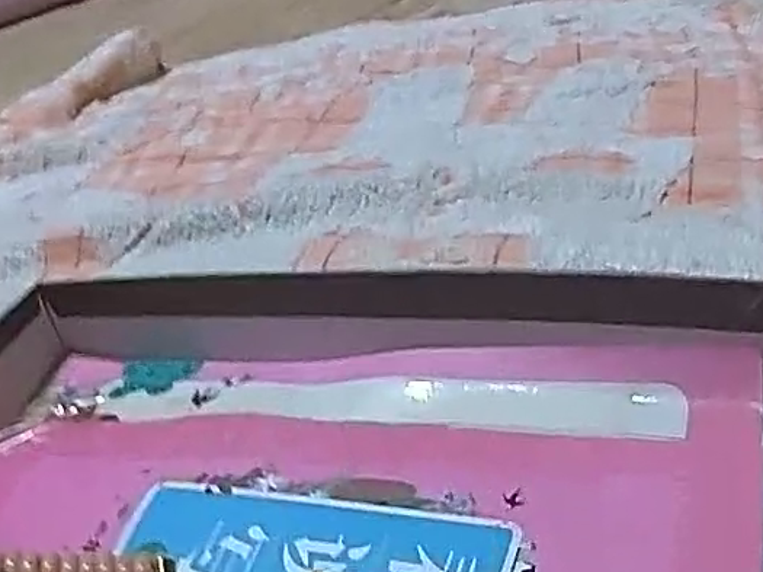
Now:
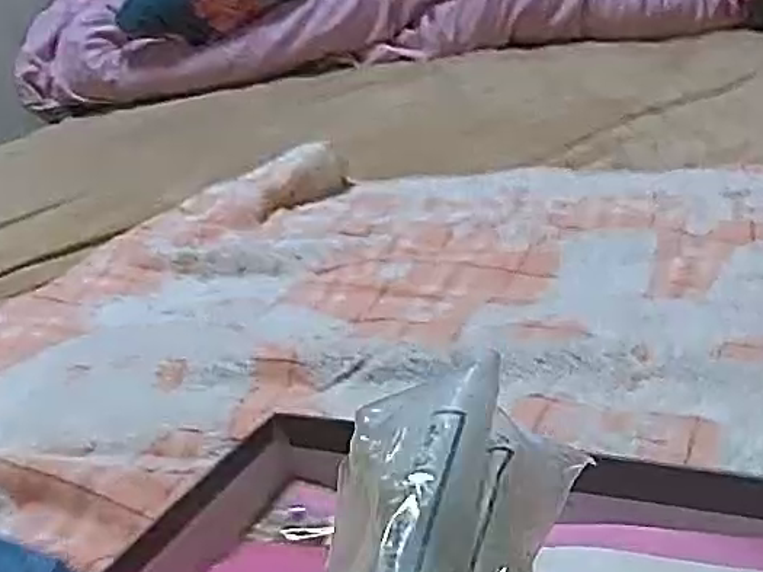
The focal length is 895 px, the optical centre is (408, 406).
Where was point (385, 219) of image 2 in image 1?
[195, 93]
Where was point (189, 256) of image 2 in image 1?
out of view
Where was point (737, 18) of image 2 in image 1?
out of view
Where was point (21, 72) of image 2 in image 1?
out of view
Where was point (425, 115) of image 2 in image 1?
out of view
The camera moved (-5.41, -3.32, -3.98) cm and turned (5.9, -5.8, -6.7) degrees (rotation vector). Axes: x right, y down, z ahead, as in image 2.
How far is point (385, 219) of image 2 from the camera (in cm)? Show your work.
In image 1: (195, 93)
Lens distortion: too large to triangulate
Depth by eye ≈ 73.4 cm
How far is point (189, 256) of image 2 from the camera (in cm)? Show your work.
In image 1: out of view, so can't triangulate
Depth by eye ≈ 69.1 cm
